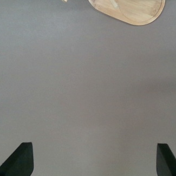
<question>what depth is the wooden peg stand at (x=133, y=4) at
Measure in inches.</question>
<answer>Somewhere near 22 in.</answer>
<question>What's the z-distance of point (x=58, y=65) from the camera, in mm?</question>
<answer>624 mm from the camera.</answer>
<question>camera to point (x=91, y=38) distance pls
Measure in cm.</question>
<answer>Depth: 59 cm.</answer>
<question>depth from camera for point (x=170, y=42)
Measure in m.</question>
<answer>0.57 m or so.</answer>
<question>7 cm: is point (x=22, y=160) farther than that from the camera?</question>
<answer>yes</answer>
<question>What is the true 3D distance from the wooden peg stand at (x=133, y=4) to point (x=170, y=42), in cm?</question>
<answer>15 cm</answer>
